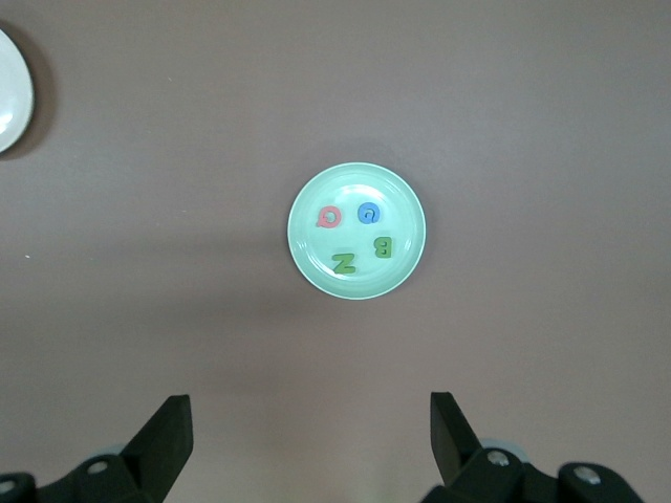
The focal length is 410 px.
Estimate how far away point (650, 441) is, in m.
0.652
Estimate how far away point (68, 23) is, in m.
0.568
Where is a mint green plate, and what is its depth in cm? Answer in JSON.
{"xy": [358, 224], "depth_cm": 60.4}
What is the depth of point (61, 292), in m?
0.633
